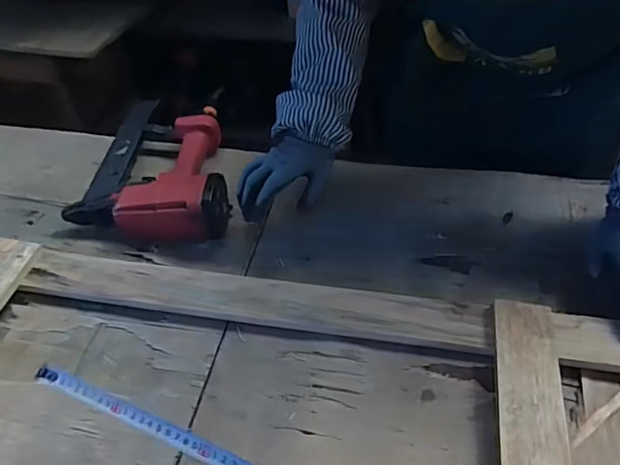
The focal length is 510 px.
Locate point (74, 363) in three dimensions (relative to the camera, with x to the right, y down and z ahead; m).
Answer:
(-0.278, 0.154, 0.604)

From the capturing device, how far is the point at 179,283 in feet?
2.14

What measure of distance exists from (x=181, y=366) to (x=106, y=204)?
27.1 cm

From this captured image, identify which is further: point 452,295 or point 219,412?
point 452,295

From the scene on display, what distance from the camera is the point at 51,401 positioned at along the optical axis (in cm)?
56.7

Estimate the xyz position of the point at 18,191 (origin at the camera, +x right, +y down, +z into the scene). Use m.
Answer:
(-0.470, -0.066, 0.825)

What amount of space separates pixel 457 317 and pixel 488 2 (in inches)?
16.34

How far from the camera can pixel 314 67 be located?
26.39 inches

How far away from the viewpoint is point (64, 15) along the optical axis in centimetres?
136.5

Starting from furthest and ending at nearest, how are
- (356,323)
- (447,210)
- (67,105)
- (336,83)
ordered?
(67,105)
(447,210)
(336,83)
(356,323)

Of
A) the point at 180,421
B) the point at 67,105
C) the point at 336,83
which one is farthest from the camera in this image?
the point at 67,105

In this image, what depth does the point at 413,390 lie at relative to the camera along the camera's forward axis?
56.0cm

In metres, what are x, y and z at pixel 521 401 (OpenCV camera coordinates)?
(0.212, 0.169, 0.513)

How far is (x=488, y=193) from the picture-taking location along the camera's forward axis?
769 millimetres

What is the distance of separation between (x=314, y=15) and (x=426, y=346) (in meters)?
0.43

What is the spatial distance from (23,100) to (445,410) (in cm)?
138.8

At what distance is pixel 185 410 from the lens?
1.841ft

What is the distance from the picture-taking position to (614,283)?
58.6cm

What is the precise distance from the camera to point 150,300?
647 millimetres

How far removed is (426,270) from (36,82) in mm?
1203

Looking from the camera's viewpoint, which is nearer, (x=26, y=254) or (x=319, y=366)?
(x=319, y=366)

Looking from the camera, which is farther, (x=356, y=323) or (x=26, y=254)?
(x=26, y=254)

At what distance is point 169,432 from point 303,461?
5.54 inches
